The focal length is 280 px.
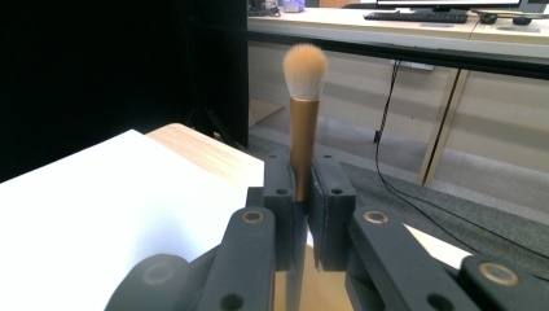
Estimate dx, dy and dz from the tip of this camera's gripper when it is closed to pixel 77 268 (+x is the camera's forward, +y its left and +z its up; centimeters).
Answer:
(20.6, 23.3, -12.3)

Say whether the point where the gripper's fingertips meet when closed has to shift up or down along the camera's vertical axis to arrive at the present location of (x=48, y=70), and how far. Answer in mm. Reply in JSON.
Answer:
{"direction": "up", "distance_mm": 307}

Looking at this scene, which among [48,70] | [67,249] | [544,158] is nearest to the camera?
[67,249]

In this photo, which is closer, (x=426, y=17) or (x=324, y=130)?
(x=426, y=17)

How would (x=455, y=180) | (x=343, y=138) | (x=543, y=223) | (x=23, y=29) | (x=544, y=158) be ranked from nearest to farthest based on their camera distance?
(x=23, y=29) < (x=544, y=158) < (x=543, y=223) < (x=455, y=180) < (x=343, y=138)

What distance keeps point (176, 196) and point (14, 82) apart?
36.69 inches

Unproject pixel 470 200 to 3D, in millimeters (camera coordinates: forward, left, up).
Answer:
(1387, -977, -226)

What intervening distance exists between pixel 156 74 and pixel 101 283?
1241 mm

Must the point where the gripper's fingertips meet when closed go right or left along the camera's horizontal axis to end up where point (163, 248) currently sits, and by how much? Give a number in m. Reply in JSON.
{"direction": "left", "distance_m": 0.142}

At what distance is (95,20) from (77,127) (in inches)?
16.82

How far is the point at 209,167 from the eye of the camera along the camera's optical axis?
511 mm

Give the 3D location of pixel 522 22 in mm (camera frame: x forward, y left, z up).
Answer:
(1122, -996, 529)

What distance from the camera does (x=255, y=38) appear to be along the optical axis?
1.166m

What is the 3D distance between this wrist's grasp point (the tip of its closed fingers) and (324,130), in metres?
1.937

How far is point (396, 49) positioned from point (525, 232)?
104.5 centimetres

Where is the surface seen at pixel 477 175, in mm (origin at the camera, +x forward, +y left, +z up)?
(1502, -1093, -112)

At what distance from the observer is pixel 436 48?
836 mm

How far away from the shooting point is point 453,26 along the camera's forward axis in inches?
45.05

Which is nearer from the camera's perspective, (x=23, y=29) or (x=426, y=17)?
(x=23, y=29)

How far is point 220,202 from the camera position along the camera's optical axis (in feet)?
1.326

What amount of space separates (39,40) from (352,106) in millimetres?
1312

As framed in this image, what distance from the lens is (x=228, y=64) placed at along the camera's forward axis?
1.345m

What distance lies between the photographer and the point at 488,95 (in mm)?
1109

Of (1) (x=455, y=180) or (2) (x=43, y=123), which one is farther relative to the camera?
(1) (x=455, y=180)

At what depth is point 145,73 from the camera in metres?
1.312

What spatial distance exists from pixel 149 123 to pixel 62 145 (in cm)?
39.0

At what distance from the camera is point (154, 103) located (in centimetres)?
139.8
